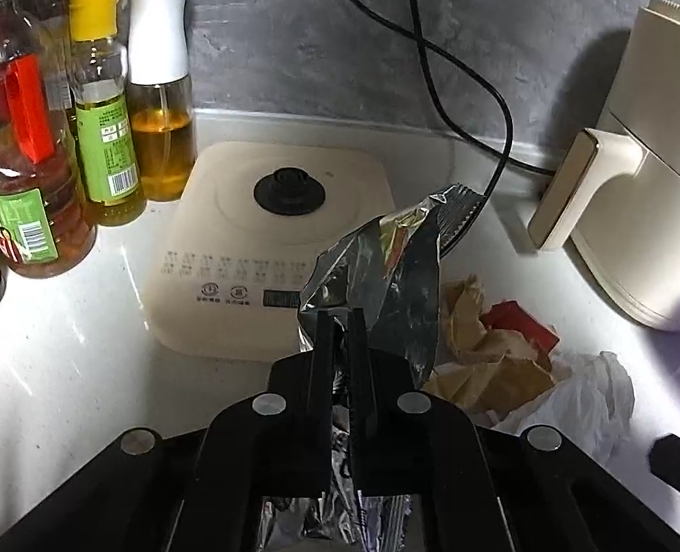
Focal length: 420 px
camera depth of the spot at pixel (x=232, y=421) (cm): 7.4
farther item, the spot at pixel (x=321, y=421) vs the spot at pixel (x=546, y=3): spot at pixel (x=546, y=3)
camera depth of the spot at pixel (x=466, y=323) (cm): 23.6
